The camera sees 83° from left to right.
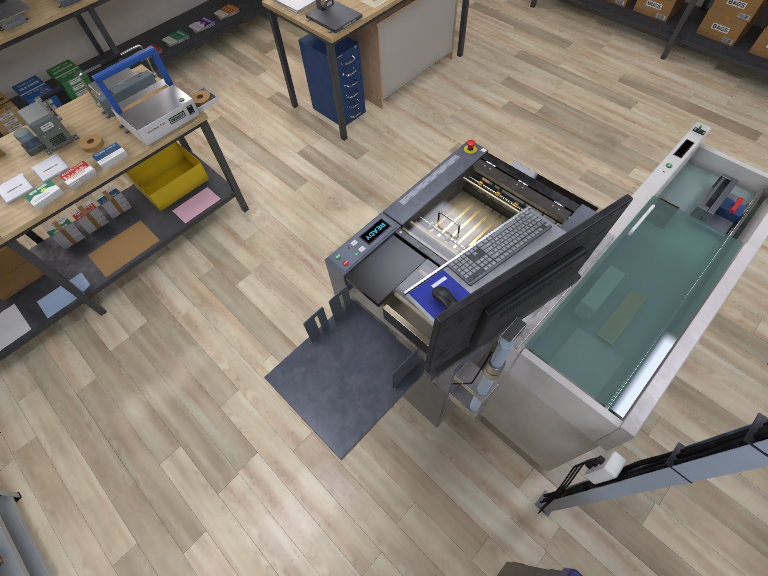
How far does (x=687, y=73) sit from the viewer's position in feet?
12.868

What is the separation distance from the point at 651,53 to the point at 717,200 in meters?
2.934

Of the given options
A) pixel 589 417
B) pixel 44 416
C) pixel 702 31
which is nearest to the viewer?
pixel 589 417

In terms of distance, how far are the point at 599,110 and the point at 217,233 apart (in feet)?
10.910

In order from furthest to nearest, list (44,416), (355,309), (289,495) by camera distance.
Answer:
1. (44,416)
2. (289,495)
3. (355,309)

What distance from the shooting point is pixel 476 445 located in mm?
2391

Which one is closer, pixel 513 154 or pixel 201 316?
pixel 201 316

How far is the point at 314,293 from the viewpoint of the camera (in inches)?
115.32

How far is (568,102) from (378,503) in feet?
11.648

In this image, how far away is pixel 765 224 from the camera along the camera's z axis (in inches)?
71.29

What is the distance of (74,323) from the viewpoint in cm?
289.3

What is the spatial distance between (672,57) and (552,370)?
4.087 metres

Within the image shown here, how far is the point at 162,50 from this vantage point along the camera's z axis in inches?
161.06

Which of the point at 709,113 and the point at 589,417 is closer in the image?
the point at 589,417

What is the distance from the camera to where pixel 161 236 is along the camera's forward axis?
2.954 meters

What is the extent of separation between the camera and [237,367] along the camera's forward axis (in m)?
2.685

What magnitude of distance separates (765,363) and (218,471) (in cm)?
320.9

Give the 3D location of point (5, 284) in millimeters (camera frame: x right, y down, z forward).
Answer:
(-2351, -22, 2692)

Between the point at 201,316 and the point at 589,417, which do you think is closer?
the point at 589,417

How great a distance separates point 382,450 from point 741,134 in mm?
3770

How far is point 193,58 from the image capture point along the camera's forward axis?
4.385 meters

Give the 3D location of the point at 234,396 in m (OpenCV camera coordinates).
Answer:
(-0.894, 0.649, 2.592)

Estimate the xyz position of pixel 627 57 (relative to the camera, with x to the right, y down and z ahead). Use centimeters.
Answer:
(229.2, -216.9, 407.9)
